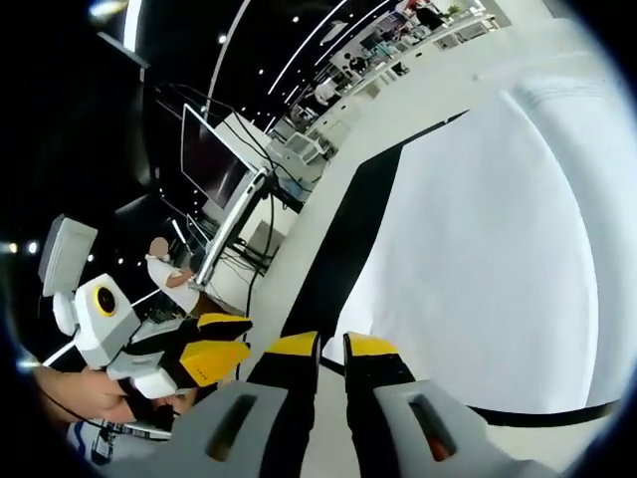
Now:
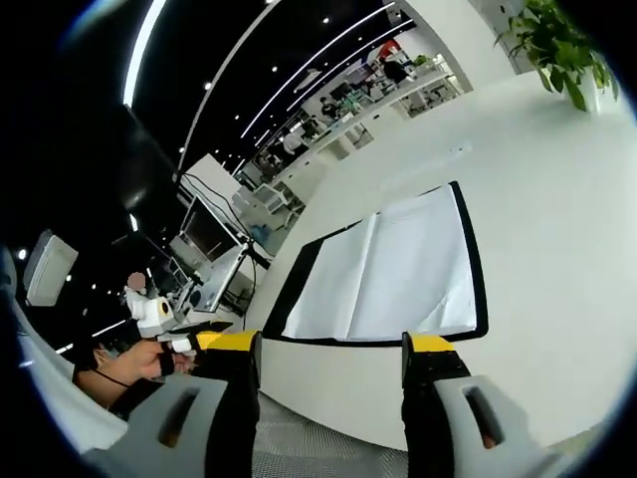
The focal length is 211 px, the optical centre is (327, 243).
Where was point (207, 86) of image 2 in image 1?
[222, 39]
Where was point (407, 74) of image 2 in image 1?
[442, 21]
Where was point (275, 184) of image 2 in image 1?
[309, 133]
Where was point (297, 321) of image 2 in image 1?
[372, 317]
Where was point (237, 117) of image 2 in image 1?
[261, 71]
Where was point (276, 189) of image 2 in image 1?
[310, 138]
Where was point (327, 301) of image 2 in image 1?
[478, 259]
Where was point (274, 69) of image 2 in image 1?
[295, 19]
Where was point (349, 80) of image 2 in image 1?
[381, 26]
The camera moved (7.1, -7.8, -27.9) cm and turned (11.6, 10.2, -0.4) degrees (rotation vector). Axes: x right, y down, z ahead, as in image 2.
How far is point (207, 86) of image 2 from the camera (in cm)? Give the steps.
In image 1: (222, 39)
Lens distortion: too large to triangulate
Depth by eye ≈ 197.8 cm
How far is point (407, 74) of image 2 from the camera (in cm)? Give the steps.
In image 1: (442, 21)
Lens distortion: too large to triangulate
Depth by eye ≈ 311.1 cm
